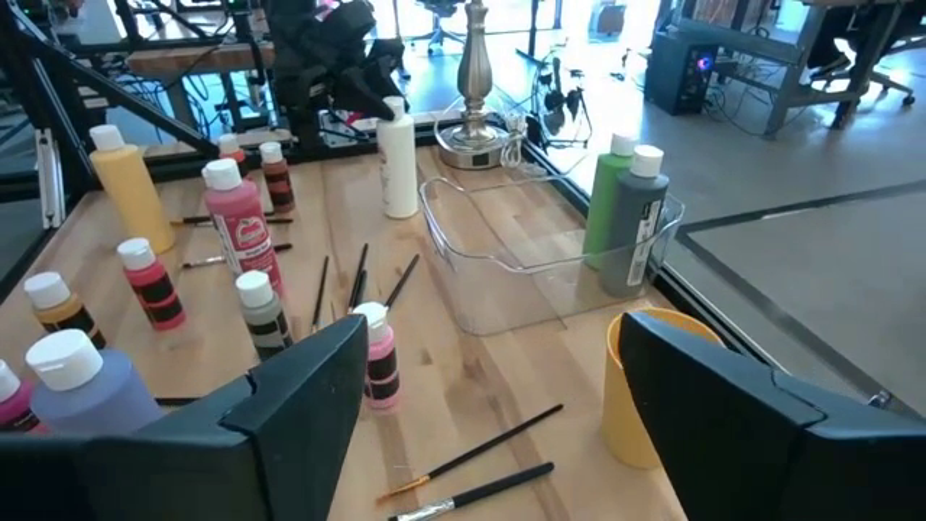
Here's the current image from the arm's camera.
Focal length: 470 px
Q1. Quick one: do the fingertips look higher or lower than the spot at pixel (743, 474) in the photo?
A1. higher

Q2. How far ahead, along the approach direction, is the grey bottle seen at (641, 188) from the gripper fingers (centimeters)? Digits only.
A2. 34.7

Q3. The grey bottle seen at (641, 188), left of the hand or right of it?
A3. right

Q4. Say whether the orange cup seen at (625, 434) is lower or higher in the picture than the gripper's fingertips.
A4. lower

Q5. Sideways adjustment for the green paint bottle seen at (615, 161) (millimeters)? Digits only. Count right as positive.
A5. 150

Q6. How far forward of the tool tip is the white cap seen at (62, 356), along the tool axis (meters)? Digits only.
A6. 0.116

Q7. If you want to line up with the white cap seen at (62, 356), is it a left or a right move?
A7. left

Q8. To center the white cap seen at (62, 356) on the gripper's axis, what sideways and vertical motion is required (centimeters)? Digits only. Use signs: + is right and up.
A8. (-22.2, -8.0)

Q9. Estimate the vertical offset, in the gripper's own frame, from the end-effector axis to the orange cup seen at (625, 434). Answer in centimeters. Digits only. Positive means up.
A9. -18.8

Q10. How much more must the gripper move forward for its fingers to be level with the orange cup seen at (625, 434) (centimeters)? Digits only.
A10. 18.3

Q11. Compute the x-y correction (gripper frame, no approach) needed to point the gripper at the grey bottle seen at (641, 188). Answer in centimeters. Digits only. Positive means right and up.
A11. (16.1, -4.0)

